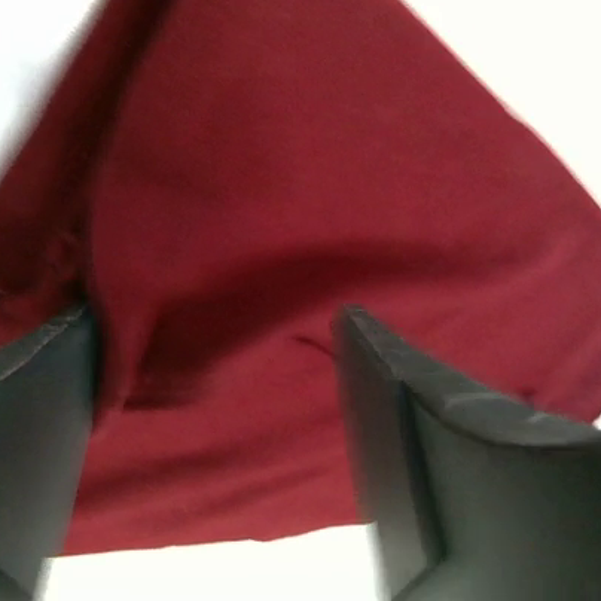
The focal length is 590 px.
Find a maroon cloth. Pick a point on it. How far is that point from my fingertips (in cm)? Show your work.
Where the fingertips would meet: at (216, 315), depth ≈ 14.9 cm
Maroon cloth: at (259, 153), depth ≈ 15.6 cm
Forward = object depth - fingertip depth = 15.6 - 14.9 = 0.7 cm
Right of the fingertips ≈ 1.1 cm
Down from the fingertips ≈ -4.2 cm
Distance = sqrt(forward^2 + right^2 + down^2) = sqrt(0.7^2 + 1.1^2 + (-4.2)^2) = 4.4 cm
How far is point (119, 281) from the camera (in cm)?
15.4
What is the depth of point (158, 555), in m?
0.272
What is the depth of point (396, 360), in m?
0.101
